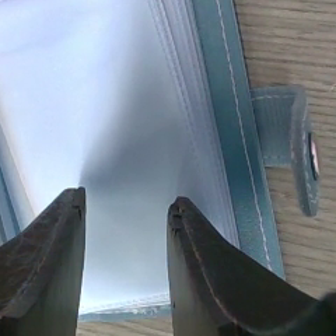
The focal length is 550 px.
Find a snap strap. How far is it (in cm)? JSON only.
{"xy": [301, 150], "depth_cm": 14.4}
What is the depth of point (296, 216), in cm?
15.1
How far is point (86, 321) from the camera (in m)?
0.177
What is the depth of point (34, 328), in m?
0.075
